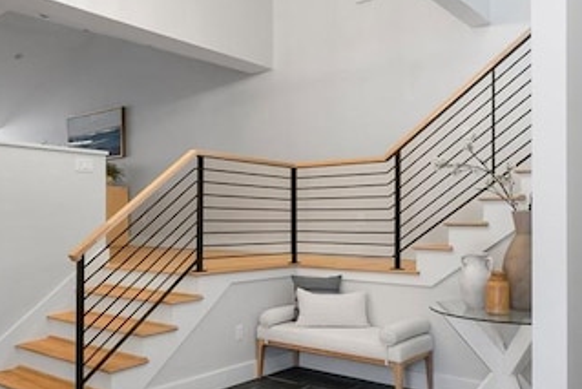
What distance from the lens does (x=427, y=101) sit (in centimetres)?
545

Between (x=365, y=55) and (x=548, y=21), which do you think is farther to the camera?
(x=365, y=55)

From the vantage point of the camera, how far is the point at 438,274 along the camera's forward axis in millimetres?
4171

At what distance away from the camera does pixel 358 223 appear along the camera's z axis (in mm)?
5833

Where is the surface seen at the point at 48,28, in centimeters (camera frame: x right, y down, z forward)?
(-334, -227, 766)

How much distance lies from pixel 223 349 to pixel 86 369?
3.53ft

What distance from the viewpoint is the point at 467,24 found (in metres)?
5.15

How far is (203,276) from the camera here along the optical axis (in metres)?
4.28

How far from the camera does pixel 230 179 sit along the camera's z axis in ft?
22.5

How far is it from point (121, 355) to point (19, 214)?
4.77 ft

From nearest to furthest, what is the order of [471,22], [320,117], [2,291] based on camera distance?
[2,291] < [471,22] < [320,117]

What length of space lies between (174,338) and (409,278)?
5.95ft

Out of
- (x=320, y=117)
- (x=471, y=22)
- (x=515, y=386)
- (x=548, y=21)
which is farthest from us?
(x=320, y=117)

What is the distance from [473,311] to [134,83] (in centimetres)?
622

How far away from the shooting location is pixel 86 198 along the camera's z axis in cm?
488

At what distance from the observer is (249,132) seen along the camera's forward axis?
6.81 metres

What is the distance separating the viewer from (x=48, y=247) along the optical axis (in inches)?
181

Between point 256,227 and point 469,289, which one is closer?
point 469,289

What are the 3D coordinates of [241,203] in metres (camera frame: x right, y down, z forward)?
(-0.60, 0.11, 6.75)

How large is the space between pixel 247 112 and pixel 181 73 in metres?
1.27

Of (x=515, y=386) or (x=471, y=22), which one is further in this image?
(x=471, y=22)

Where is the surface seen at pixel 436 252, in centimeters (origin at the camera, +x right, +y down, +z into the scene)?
(107, 43, 418)

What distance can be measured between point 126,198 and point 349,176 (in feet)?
10.6
